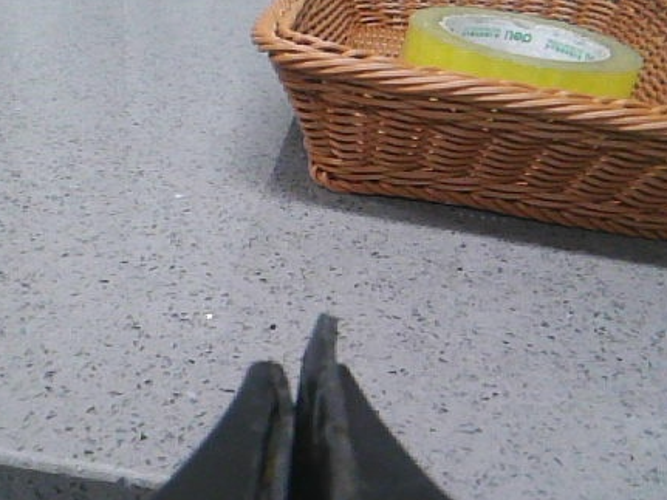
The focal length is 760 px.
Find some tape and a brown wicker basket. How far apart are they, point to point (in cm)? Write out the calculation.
Tape: pixel (451, 39), depth ≈ 34.3 cm
Brown wicker basket: pixel (664, 161), depth ≈ 29.2 cm
Offset in the image plane ≈ 9.4 cm
Depth offset = 34.3 - 29.2 = 5.1 cm
Straight-line distance = sqrt(offset in the image plane^2 + depth offset^2) = sqrt(9.4^2 + 5.1^2) = 10.7 cm
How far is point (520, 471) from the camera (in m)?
0.204
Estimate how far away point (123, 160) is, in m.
0.340
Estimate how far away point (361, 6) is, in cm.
57.2
